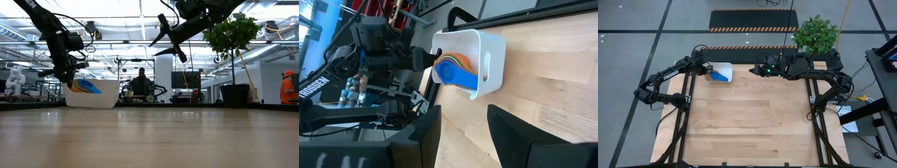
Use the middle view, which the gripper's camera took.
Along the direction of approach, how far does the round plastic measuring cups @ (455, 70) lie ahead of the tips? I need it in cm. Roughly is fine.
26
